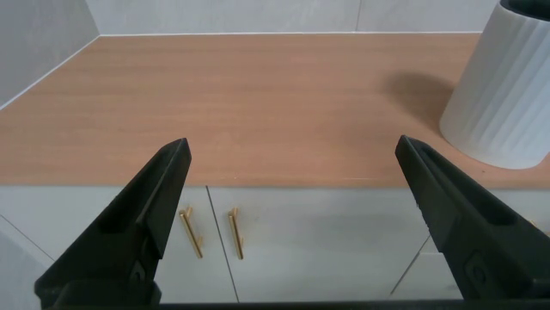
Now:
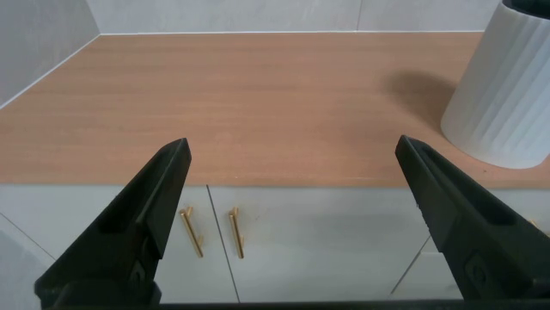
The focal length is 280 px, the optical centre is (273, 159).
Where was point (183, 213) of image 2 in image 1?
[182, 213]
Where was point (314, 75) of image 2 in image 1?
[314, 76]
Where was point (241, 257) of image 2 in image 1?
[241, 258]
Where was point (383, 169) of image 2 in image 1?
[382, 169]
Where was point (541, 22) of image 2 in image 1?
[539, 24]
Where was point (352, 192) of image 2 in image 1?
[351, 192]
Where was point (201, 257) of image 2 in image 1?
[200, 257]
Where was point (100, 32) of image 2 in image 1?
[100, 33]
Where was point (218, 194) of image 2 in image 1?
[218, 194]
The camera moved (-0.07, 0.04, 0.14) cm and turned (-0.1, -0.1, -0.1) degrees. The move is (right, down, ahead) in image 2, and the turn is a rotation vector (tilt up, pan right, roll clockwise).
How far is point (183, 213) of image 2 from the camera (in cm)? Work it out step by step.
In image 1: (182, 213)
Lens distortion: small
Corrected for the turn = (182, 213) rotated by (0.1, 0.1, 0.1) degrees = (182, 212)
Disparity in x = 182 - 183 = -1 px, too small to triangulate
Depth ≈ 45.5 cm
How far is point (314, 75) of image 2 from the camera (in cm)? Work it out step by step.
In image 1: (314, 76)
Lens distortion: small
Corrected for the turn = (314, 76) rotated by (0.1, 0.1, 0.1) degrees = (315, 76)
Disparity in x = 315 - 314 = 1 px, too small to triangulate
Depth ≈ 63.6 cm
